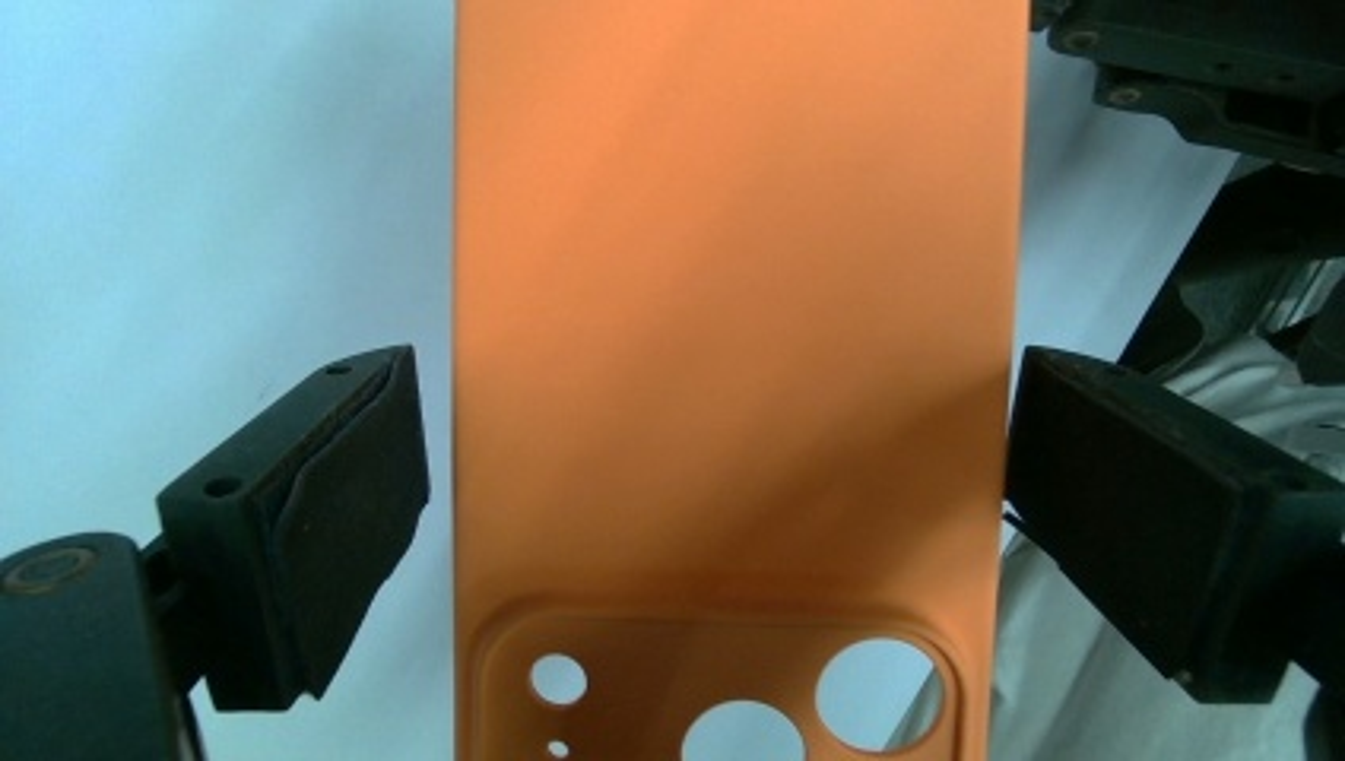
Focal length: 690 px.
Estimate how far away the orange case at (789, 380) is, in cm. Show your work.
True span ≈ 6.6 cm
Edges: (458, 380), (1007, 380)
Span in pixels = 1007 − 458 = 549 px
Depth = focal length × true span / span in pixels = 690 × 6.6 / 549 = 8.3 cm
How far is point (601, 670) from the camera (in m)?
0.09
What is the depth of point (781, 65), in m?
0.08
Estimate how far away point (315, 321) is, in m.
0.15
